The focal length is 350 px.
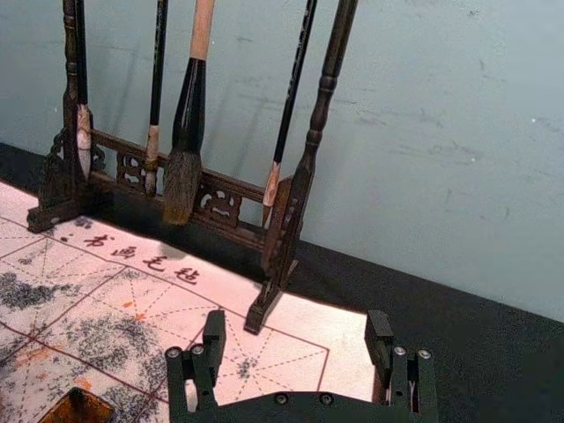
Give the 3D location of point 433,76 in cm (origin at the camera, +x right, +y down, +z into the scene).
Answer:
(15.3, -13.6, 34.5)

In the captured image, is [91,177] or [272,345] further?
[91,177]

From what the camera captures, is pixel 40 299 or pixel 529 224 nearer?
pixel 40 299

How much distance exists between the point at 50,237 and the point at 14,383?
17.1 cm

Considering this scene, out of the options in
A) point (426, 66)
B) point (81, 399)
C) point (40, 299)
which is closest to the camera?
point (81, 399)

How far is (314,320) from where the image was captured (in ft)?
1.03

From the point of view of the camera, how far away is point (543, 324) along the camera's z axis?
0.38m

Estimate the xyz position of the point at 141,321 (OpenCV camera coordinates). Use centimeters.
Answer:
(-11.1, 8.8, 27.6)

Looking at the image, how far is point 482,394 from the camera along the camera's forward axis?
0.28 m

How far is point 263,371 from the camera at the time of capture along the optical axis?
0.26m

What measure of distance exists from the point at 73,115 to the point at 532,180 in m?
0.47

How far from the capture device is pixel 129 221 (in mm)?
403

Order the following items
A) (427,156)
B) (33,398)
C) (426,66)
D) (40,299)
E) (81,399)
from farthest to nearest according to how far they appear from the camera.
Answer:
(427,156) → (426,66) → (40,299) → (33,398) → (81,399)

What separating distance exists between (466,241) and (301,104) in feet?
0.79

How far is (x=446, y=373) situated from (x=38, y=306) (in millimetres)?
337

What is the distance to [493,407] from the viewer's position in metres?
0.27

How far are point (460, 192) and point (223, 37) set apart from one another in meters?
0.32

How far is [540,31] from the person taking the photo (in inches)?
12.18

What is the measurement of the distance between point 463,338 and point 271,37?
0.37m

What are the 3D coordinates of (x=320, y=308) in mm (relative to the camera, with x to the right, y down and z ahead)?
(38, 93, 330)

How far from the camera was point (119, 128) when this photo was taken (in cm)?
47.1

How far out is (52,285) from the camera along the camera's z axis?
0.29 metres
